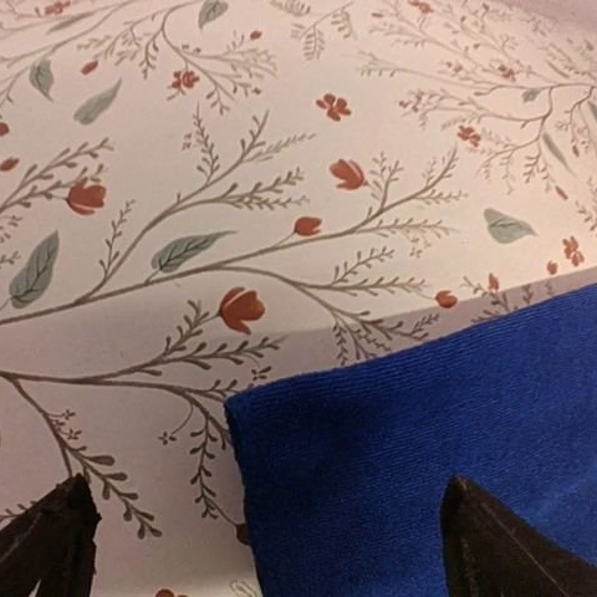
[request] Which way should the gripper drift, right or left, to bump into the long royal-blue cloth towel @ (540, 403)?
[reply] right
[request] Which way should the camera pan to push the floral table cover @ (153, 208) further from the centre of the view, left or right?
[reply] right
